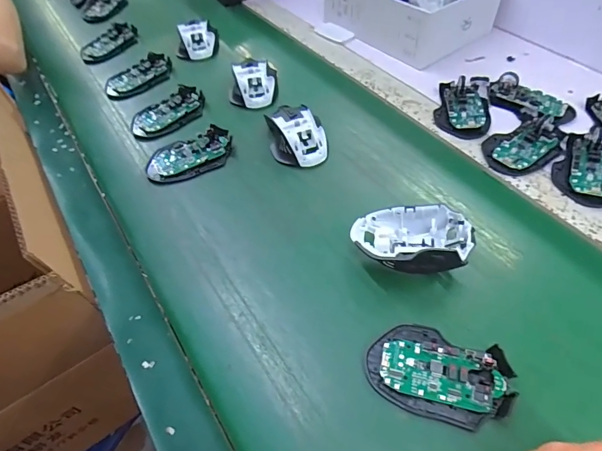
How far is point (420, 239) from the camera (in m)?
0.385
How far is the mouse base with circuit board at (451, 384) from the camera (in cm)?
33.5
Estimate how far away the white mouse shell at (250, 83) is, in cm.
60.1
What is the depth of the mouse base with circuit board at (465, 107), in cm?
55.9
